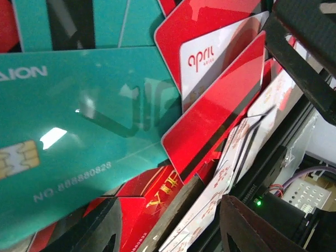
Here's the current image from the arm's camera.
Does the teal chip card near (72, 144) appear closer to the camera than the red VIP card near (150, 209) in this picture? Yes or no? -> Yes
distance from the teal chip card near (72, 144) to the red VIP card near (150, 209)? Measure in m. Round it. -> I get 0.08 meters.
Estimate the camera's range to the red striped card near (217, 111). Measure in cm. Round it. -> Somewhere near 12 centimeters.
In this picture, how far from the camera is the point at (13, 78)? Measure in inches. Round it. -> Depth: 2 inches.
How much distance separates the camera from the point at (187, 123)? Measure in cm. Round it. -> It's 11 centimeters away.
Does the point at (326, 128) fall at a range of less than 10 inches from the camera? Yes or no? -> No
